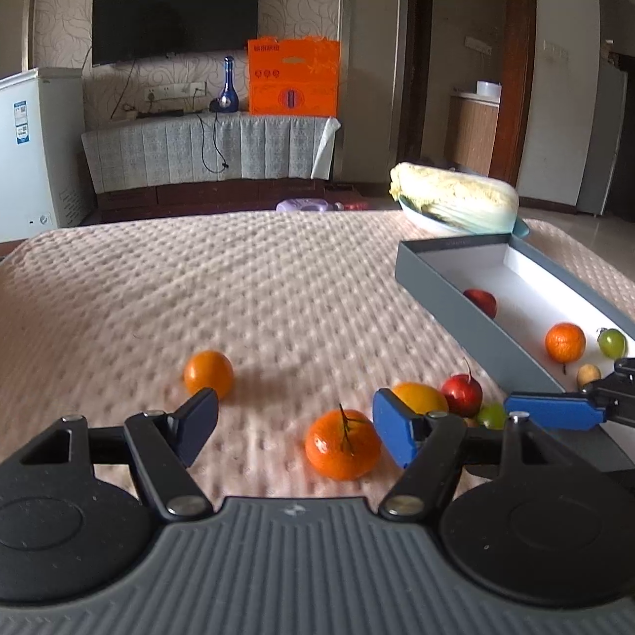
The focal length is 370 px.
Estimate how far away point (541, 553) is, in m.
0.039
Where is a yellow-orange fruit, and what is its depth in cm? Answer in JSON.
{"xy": [421, 398], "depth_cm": 20.2}
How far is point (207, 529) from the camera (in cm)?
5.1
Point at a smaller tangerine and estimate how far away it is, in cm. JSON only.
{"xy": [208, 373], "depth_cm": 22.2}
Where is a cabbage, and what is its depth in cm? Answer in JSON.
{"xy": [453, 203], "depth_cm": 46.8}
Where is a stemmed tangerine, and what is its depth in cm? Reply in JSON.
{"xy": [342, 445], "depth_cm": 17.5}
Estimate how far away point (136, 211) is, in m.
1.707
